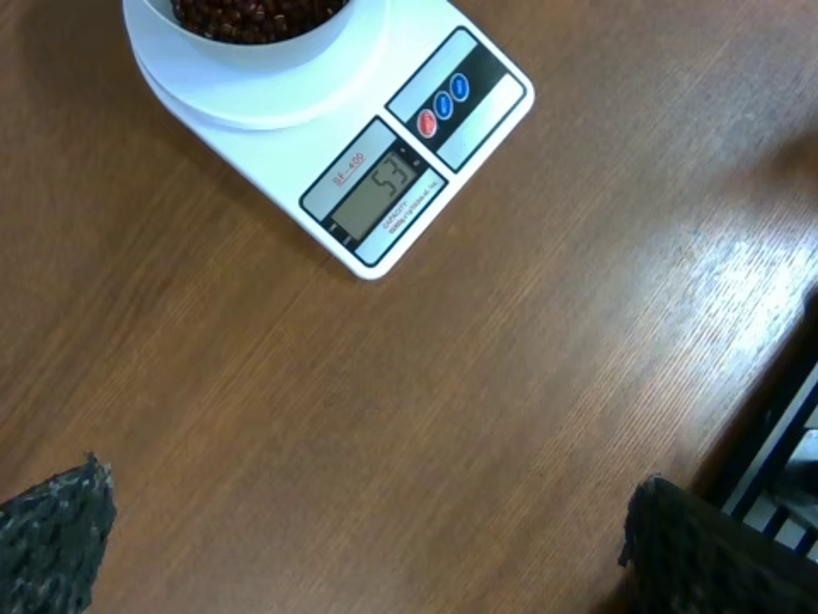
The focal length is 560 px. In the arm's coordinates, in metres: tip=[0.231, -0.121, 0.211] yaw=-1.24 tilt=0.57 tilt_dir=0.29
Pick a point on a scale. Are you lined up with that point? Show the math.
Scale: at (357, 120)
Where the gripper would land: (367, 410)
Offset right in the picture ≈ -0.008 m
Offset up in the picture ≈ 0.160 m
Picture right, in the arm's axes = (cos(yaw), sin(yaw)) = (cos(-1.24), sin(-1.24)) = (0.325, -0.946)
Picture up, in the arm's axes = (-sin(yaw), cos(yaw)) = (0.946, 0.325)
Move = offset right × picture right + offset up × picture up = -0.008 × (0.325, -0.946) + 0.160 × (0.946, 0.325) = (0.149, 0.060) m
New position = tip + move = (0.231, -0.121) + (0.149, 0.060) = (0.380, -0.061) m
Length of the move = √(0.149² + 0.060²) = 0.161 m
Lined up (within 0.02 m)? 0.161 ≥ 0.02, so no
